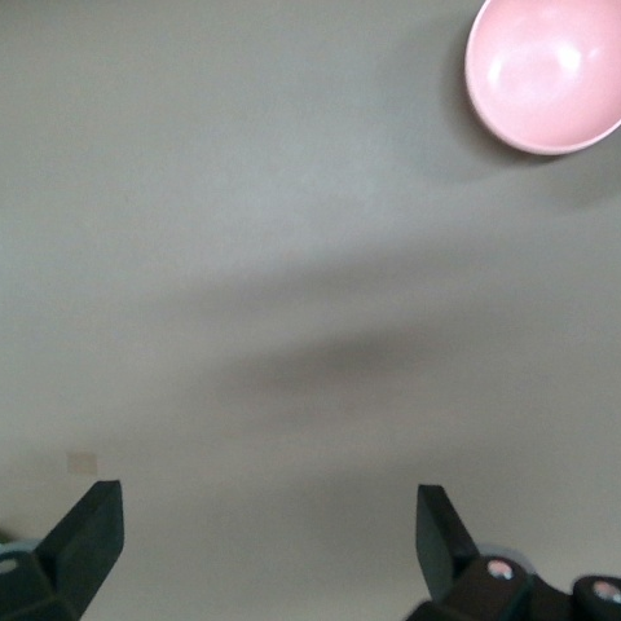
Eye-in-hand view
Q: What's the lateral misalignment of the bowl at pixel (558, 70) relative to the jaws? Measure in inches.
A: right by 8.5 in
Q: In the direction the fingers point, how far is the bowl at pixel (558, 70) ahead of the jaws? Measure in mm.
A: 263 mm
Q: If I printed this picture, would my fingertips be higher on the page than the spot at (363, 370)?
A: no
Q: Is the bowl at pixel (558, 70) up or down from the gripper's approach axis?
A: up
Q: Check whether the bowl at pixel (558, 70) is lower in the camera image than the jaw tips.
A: no
